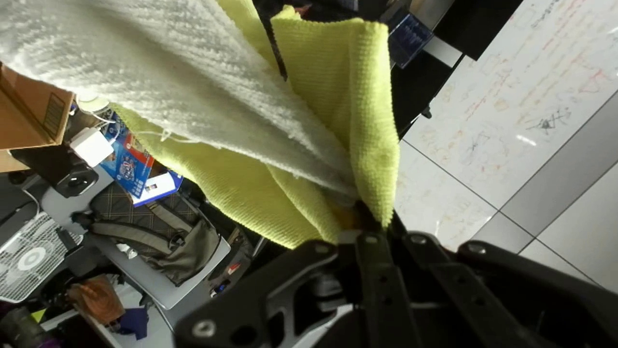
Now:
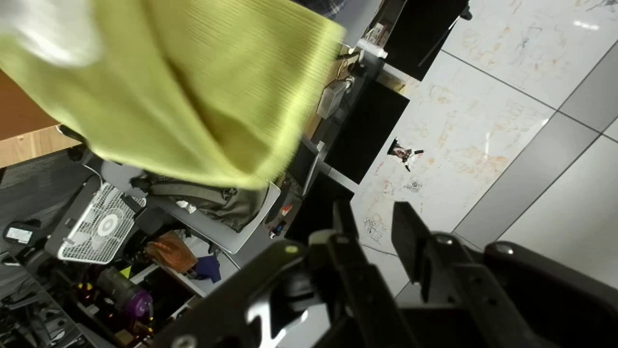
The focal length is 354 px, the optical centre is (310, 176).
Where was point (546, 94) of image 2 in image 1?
[490, 194]
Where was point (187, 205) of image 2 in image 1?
[128, 249]
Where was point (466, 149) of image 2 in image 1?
hidden
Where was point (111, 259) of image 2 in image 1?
[25, 298]
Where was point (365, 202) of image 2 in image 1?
hidden
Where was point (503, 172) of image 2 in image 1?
hidden
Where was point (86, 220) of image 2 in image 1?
[8, 249]
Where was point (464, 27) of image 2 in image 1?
[424, 124]
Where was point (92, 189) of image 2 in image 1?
[25, 216]
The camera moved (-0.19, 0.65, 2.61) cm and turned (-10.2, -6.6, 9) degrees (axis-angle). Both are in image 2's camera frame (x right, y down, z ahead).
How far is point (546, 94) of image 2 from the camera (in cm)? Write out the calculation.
Same point in image 1: (490, 194)
Lens distortion: small
Corrected for the turn = (490, 194) rotated by (10.2, 6.6, -9) degrees = (543, 96)
Shift in x = 543 - 546 = -3 px, too small to triangulate
Depth by eye ≈ 243.2 cm
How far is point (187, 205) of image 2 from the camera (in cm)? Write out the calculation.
Same point in image 1: (128, 249)
Lens distortion: small
Corrected for the turn = (128, 249) rotated by (10.2, 6.6, -9) degrees = (188, 206)
Shift in x = 188 - 187 = 1 px, too small to triangulate
Depth by eye ≈ 177.6 cm
